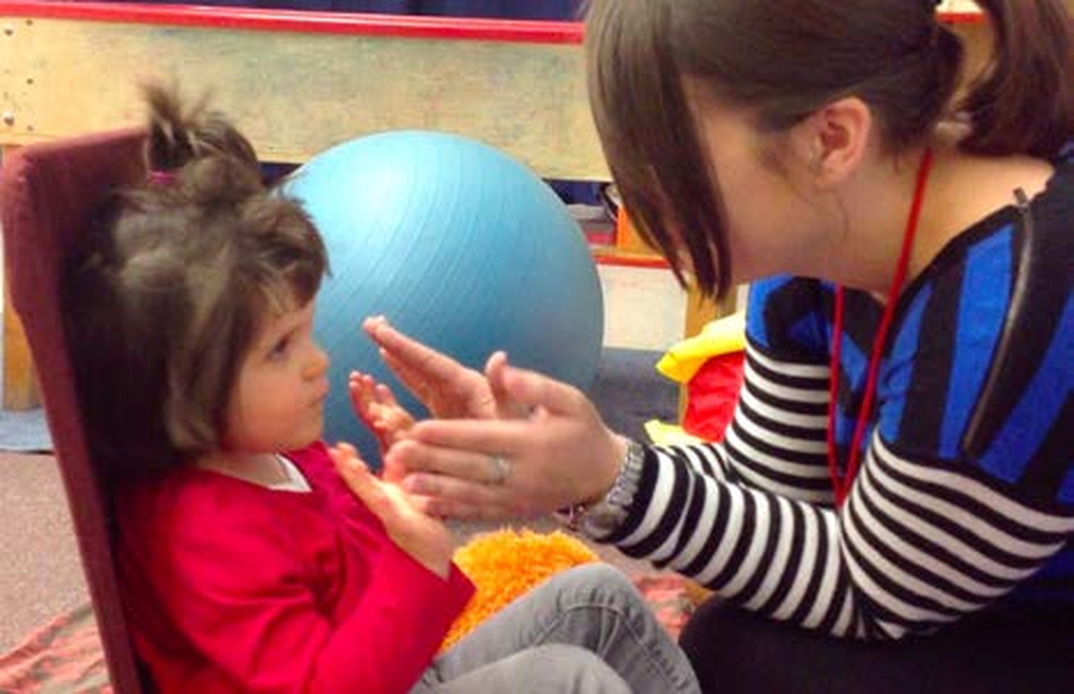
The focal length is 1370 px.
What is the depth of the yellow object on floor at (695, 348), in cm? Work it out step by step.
Endpoints: (656, 370), (744, 317)
Real span: about 15.0 cm
Span in pixels = sqrt((744 - 656)^2 + (370 - 317)^2) = 103 px
Depth = focal length * real span / span in pixels = 1370 * 15.0 / 103 = 199.5 cm
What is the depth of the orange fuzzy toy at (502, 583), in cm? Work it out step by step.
Endpoints: (442, 647), (598, 556)
Real span: about 21.3 cm
Span in pixels = sqrt((598 - 442)^2 + (647 - 556)^2) = 181 px
Depth = focal length * real span / span in pixels = 1370 * 21.3 / 181 = 161.2 cm
